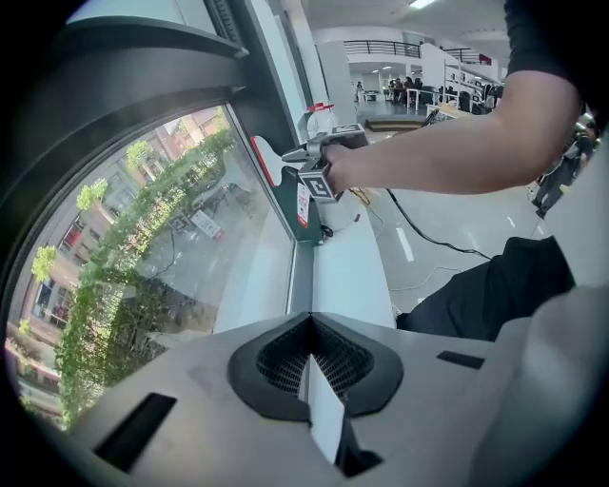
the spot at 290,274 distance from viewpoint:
57.6 centimeters
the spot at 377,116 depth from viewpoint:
279.2 centimeters
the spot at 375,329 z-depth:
7.3 centimeters
